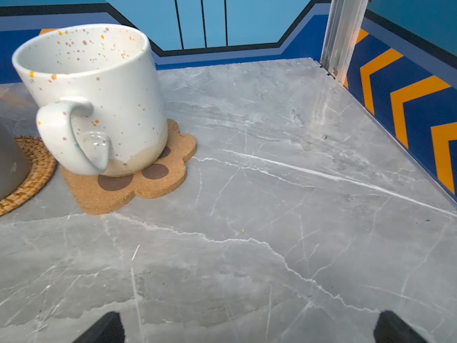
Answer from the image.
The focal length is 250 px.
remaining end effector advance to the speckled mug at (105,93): 11.4 cm
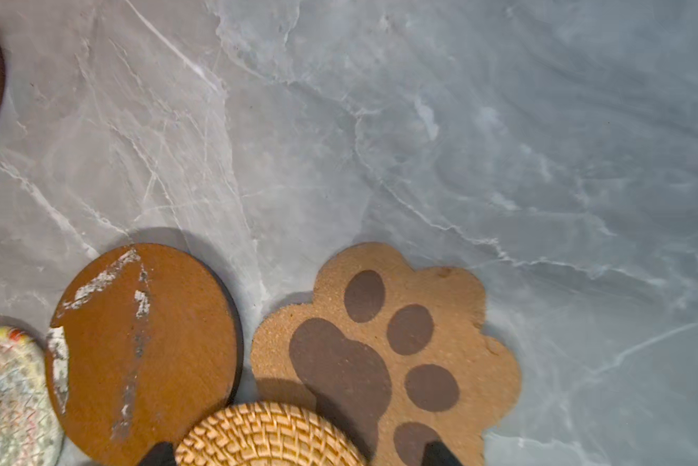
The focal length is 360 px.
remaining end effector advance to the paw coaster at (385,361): 7.2 cm
